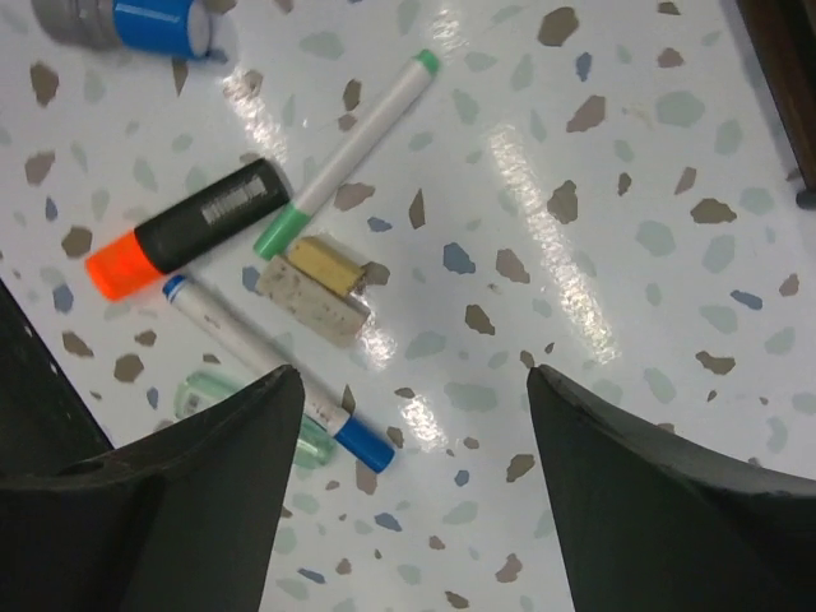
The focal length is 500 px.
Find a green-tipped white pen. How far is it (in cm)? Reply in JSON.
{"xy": [421, 70], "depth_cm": 22.3}
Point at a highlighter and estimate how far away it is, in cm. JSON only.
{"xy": [194, 226], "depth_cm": 23.7}
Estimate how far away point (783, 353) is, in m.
0.243
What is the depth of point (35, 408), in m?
0.276
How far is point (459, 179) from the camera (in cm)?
23.8
